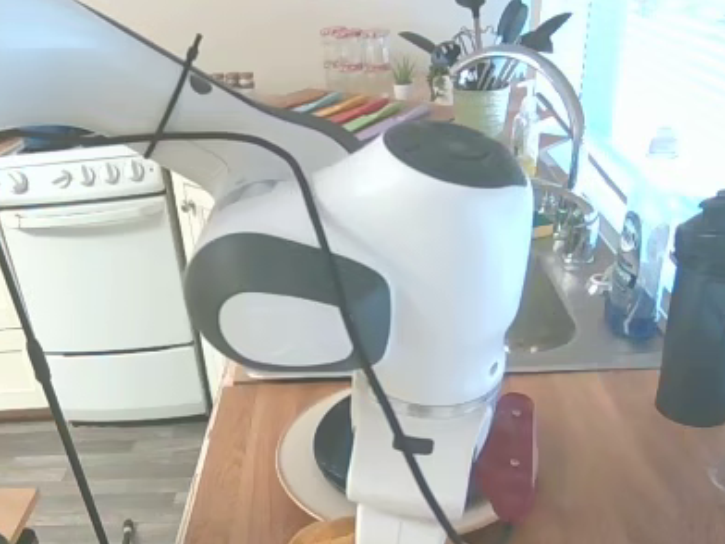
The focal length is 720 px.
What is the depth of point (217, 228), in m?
0.383
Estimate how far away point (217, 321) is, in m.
0.373
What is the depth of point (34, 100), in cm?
38.0
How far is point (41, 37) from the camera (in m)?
0.356
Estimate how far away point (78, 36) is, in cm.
37.7
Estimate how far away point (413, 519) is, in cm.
39.9
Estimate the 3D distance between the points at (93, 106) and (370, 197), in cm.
18.3
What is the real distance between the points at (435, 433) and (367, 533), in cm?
6.8
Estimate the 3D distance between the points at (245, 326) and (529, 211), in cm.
14.9
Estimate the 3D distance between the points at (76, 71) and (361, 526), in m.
0.296
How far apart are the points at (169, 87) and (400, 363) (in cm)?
20.9
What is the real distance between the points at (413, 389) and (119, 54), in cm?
24.8
